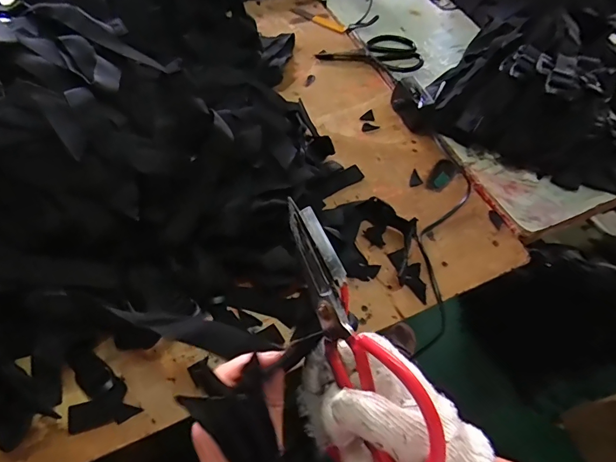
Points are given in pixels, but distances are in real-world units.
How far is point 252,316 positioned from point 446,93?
43.4 centimetres

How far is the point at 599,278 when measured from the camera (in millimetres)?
1157

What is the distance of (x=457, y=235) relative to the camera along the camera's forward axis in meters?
0.573

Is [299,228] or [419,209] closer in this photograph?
[299,228]

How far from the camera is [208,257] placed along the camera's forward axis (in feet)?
1.544

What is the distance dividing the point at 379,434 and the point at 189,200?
299 millimetres

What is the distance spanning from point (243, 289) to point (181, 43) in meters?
0.301

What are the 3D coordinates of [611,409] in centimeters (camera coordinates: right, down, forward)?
(69.2, 40.8, 101.9)

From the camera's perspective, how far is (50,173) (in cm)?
38.5

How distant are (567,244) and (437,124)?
100.6 cm

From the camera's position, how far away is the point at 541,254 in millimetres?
1201

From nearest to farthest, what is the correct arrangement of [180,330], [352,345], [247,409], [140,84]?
1. [247,409]
2. [352,345]
3. [180,330]
4. [140,84]

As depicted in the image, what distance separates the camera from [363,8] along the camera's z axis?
30.36 inches

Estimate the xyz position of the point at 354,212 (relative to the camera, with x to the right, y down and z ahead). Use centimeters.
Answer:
(5.9, -2.4, 55.6)

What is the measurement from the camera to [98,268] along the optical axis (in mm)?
404

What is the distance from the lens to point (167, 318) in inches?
14.64

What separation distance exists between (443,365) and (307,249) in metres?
0.973

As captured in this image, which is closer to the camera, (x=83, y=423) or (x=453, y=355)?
(x=83, y=423)

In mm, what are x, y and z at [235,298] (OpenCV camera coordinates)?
(-84, 78, 485)

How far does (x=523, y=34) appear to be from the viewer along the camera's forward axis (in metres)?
0.610

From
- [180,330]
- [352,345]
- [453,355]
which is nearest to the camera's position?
[352,345]

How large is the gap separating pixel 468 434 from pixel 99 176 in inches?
15.07
